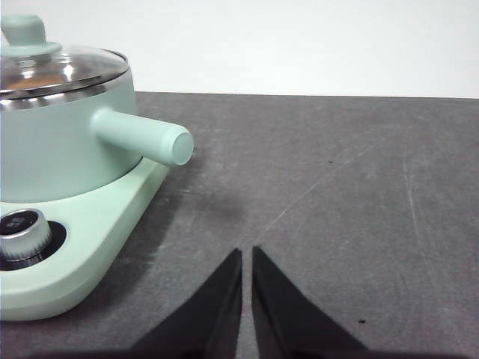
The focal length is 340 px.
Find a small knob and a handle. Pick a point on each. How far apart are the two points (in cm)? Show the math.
Small knob: pixel (25, 233), depth: about 22.1 cm
Handle: pixel (165, 142), depth: about 24.0 cm
Difference across the image: about 10.6 cm
Depth difference = 24.0 - 22.1 = 1.9 cm
Distance = sqrt(difference across the image^2 + depth difference^2) = sqrt(10.6^2 + 1.9^2) = 10.8 cm
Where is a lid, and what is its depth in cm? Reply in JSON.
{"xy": [39, 67], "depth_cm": 26.4}
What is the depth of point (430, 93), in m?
0.679
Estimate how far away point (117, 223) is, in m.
0.266
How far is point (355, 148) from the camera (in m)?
0.498
